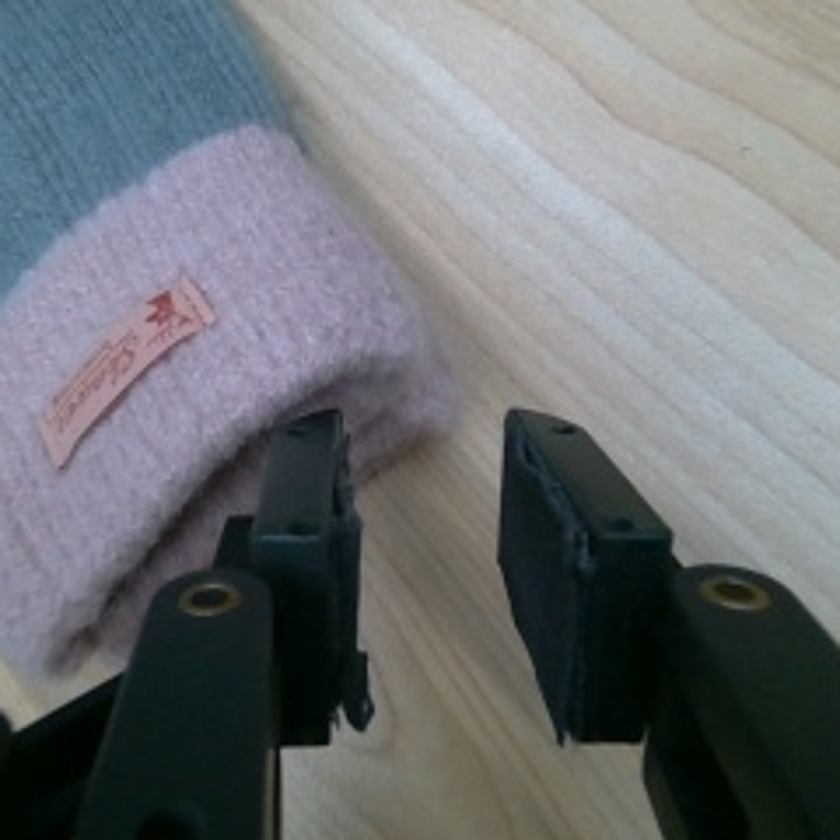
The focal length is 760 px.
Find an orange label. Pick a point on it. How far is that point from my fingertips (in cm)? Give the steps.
Where the fingertips would meet: pixel (419, 464), depth ~ 11.2 cm
Orange label: pixel (124, 372), depth ~ 10.7 cm
Ahead = object depth - fingertip depth = 10.7 - 11.2 = -0.5 cm
Right of the fingertips ~ -4.2 cm
Down from the fingertips ~ -1.3 cm
Total distance = sqrt(ahead**2 + right**2 + down**2) = sqrt((-0.5)**2 + (-4.2)**2 + (-1.3)**2) = 4.4 cm
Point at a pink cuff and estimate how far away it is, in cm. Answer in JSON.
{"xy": [145, 421], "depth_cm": 10.4}
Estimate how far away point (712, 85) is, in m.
0.146
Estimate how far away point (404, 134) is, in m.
0.153
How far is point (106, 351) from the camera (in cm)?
10.9
